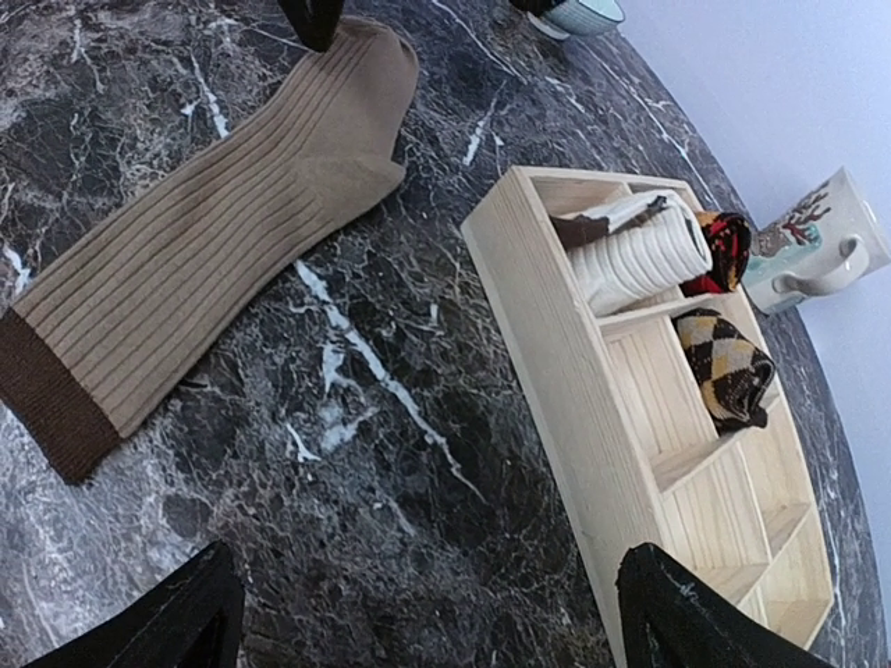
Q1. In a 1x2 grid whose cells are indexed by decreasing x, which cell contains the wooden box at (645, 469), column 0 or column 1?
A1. column 0

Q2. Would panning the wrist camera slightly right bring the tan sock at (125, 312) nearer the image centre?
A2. no

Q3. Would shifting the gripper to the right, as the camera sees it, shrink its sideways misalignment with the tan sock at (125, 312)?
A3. no

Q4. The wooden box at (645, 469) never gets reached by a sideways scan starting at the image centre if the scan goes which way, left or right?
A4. left

